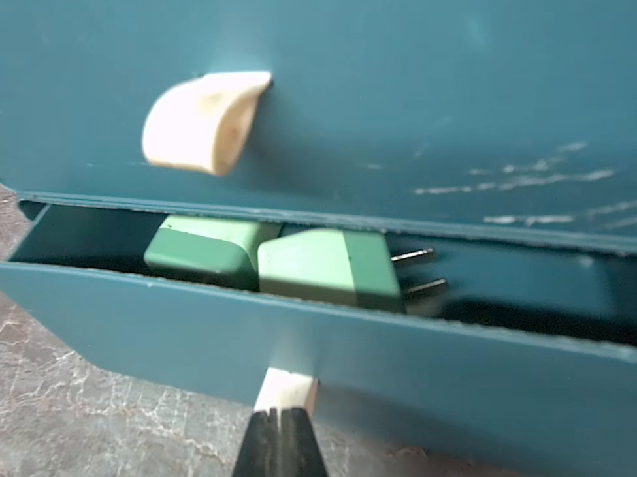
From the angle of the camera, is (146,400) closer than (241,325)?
No

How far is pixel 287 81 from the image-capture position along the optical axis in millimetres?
75

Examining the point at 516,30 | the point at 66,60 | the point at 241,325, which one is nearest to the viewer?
the point at 516,30

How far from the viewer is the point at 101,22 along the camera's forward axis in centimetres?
7.3

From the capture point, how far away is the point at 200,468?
152mm

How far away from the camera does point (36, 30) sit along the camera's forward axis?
77mm

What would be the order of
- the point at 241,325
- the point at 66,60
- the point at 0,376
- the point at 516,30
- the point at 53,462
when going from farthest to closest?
1. the point at 0,376
2. the point at 53,462
3. the point at 241,325
4. the point at 66,60
5. the point at 516,30

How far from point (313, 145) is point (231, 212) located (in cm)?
3.3

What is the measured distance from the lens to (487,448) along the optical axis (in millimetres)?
130

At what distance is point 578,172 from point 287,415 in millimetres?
68

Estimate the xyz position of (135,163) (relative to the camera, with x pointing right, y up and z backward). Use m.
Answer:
(-0.045, 0.017, -0.102)

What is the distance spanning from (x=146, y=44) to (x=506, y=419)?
110 mm

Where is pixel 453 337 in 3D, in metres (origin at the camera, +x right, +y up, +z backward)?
(0.025, -0.017, -0.089)

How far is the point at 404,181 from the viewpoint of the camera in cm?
8.7

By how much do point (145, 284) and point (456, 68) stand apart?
0.269 feet

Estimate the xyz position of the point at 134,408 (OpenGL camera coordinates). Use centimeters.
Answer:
(-7.0, -5.9, -16.7)

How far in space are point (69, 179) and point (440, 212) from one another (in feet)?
0.316

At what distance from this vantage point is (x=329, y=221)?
102 mm

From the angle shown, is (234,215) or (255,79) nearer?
(255,79)

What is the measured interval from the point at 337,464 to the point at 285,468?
7.4 cm

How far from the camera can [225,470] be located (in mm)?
151

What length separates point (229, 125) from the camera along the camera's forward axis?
66 millimetres

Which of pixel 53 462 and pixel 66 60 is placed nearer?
pixel 66 60
